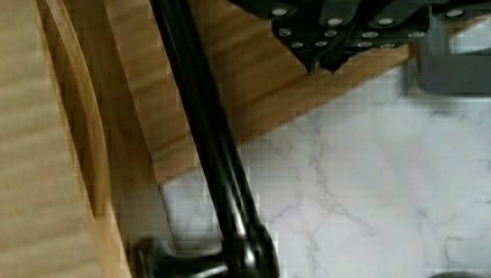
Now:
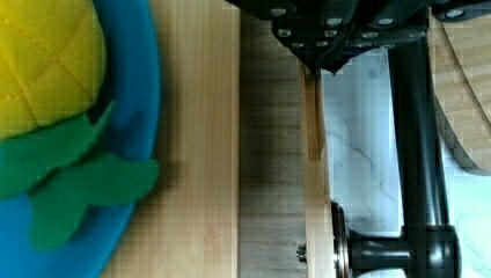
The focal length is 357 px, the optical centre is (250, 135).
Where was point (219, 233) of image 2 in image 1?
out of view
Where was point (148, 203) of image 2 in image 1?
out of view
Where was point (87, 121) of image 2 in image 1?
out of view
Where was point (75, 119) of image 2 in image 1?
out of view
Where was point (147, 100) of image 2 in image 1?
out of view
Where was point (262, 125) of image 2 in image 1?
out of view
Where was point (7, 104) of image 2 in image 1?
out of view
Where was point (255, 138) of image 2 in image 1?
out of view
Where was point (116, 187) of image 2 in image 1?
out of view
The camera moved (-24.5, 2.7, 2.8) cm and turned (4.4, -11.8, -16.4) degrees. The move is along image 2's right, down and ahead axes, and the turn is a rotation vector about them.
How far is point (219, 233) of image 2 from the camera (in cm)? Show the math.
Same point in image 1: out of view, so can't triangulate
Depth by eye ≈ 15.3 cm
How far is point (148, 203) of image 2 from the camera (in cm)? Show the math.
Same point in image 1: out of view, so can't triangulate
Depth by eye ≈ 15.9 cm
